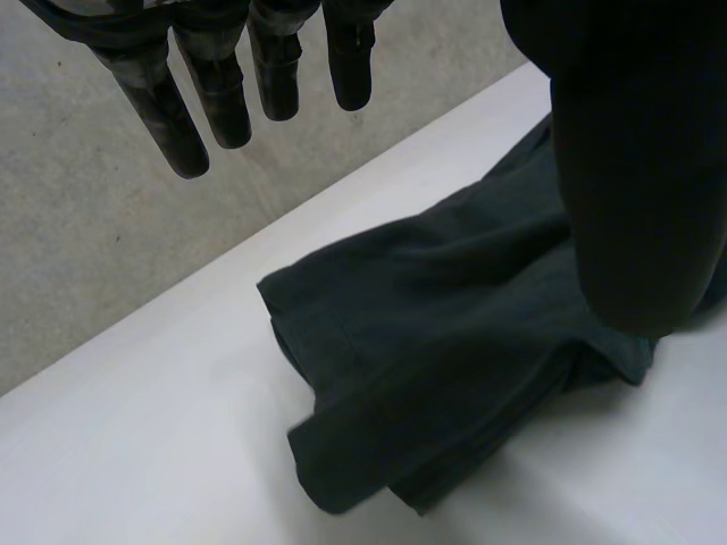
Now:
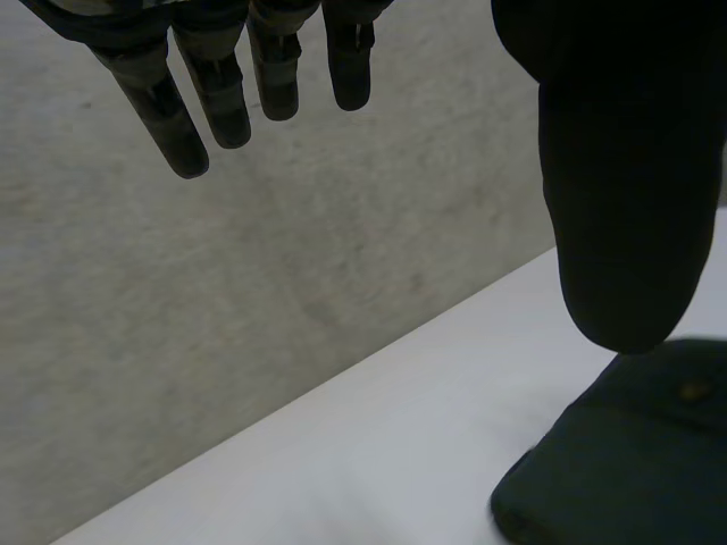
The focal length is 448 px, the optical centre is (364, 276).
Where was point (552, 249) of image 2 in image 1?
[493, 84]
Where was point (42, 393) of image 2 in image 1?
out of view
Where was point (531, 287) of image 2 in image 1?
[468, 119]
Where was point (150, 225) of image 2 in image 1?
[60, 60]
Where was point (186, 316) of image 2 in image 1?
[121, 161]
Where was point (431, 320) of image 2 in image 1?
[373, 160]
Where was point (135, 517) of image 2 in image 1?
[105, 346]
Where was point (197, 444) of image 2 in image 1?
[154, 286]
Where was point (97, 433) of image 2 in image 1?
[52, 280]
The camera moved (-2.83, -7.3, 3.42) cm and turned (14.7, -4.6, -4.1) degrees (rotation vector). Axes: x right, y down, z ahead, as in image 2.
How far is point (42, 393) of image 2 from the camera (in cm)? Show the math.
Same point in image 1: out of view, so can't triangulate
Depth by eye ≈ 55.5 cm
